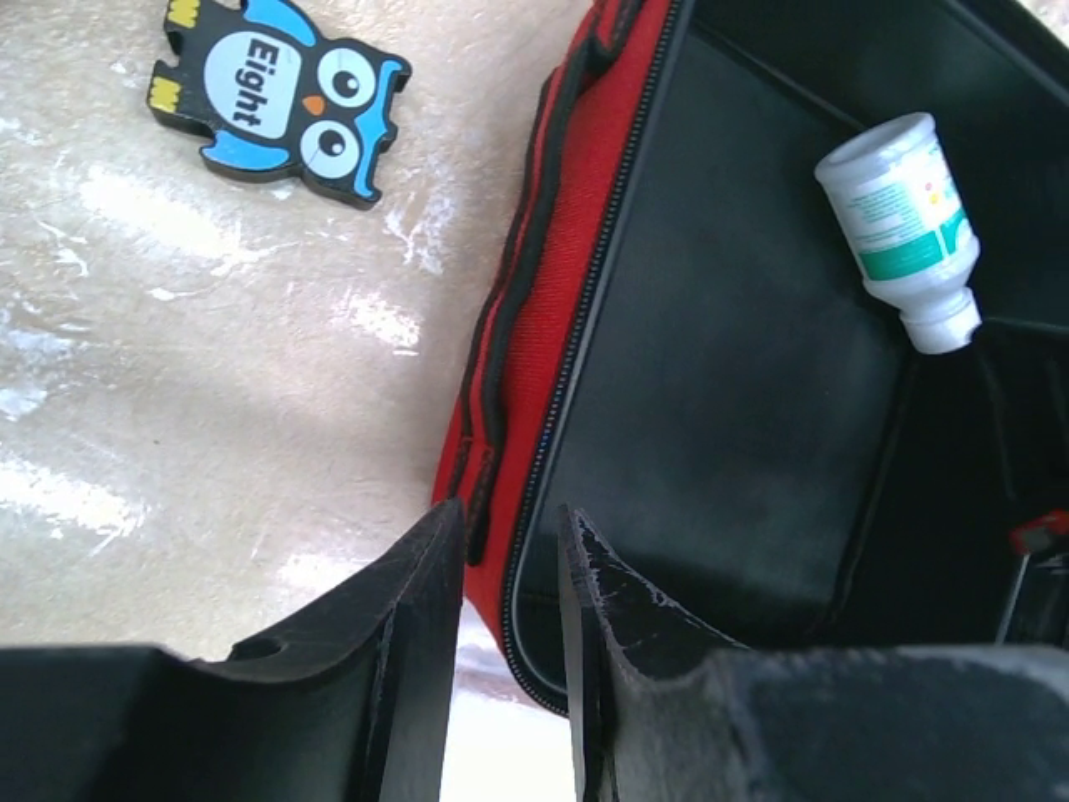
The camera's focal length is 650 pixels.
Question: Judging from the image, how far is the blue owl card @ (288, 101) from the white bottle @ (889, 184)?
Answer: about 22.2 cm

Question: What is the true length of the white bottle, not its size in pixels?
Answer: about 10.3 cm

